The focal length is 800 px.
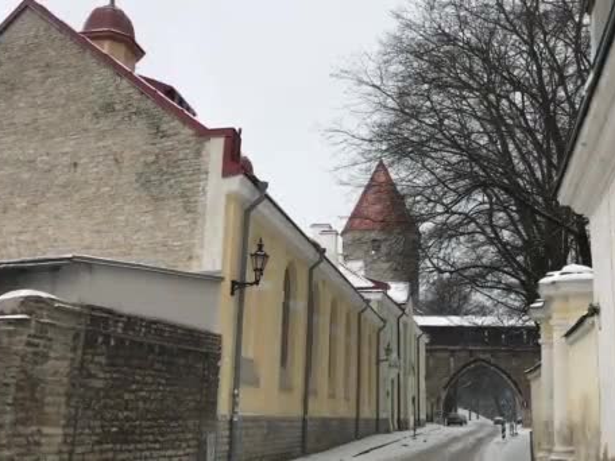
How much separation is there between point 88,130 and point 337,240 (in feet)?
78.1

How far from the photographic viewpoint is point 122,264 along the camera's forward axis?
37.3 feet

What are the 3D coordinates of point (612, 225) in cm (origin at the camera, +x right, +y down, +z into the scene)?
(283, -4, 730)

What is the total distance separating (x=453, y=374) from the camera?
59.4m

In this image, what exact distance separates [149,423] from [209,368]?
209cm

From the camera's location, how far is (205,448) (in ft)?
42.2

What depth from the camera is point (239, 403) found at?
1462 cm

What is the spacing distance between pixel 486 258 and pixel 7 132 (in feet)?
38.1

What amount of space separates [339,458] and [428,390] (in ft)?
138

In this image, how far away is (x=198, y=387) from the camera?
1285cm

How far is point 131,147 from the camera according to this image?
1556cm

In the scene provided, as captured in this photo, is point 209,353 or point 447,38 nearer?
point 209,353

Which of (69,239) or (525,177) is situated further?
(525,177)

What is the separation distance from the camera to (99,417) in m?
10.2

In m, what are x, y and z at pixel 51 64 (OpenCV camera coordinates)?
(-5.33, -3.48, 16.78)

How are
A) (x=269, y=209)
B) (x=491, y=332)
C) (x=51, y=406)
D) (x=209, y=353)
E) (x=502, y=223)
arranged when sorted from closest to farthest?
(x=51, y=406), (x=209, y=353), (x=269, y=209), (x=502, y=223), (x=491, y=332)

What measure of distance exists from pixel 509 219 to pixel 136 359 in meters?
11.2

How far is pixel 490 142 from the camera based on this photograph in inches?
739

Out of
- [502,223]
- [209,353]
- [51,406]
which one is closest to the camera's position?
[51,406]

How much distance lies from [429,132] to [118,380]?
10.4 meters

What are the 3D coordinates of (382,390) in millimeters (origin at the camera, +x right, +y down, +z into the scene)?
(3244, 6920, 34425)

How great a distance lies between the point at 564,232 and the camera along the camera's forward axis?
18.4 m

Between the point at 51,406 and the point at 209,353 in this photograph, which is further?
the point at 209,353
